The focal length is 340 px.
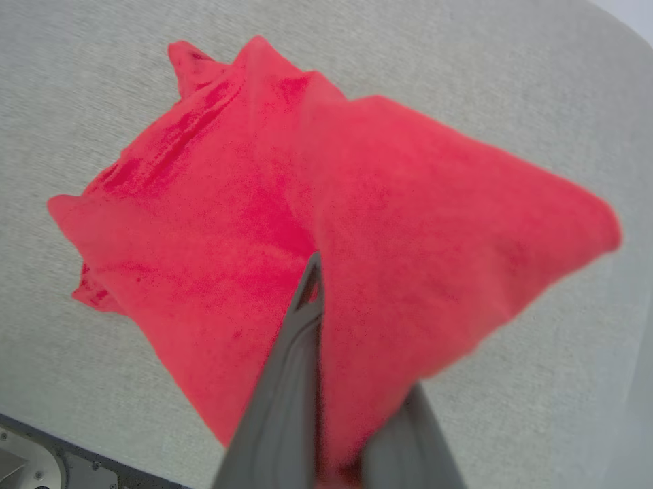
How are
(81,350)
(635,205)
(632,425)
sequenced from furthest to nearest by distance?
1. (632,425)
2. (635,205)
3. (81,350)

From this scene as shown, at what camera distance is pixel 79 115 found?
22.0cm

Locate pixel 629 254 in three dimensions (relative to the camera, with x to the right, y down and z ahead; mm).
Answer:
(252, 8, 265)

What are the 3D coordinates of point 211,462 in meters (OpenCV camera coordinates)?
(-0.076, 0.145, 0.219)

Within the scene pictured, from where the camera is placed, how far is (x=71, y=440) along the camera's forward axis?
0.709 feet

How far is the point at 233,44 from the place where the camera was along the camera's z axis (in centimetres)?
23.8

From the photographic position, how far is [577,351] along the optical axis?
25.0 centimetres

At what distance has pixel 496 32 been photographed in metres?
0.271

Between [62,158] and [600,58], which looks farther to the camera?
[600,58]

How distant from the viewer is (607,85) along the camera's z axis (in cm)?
28.3

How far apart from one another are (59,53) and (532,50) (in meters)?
0.366

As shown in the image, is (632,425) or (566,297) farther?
(632,425)

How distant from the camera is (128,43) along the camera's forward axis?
0.752ft

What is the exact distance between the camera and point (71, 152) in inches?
8.58

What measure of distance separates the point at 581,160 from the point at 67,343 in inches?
16.05

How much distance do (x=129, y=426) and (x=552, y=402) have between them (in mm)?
305

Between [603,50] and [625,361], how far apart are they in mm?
278
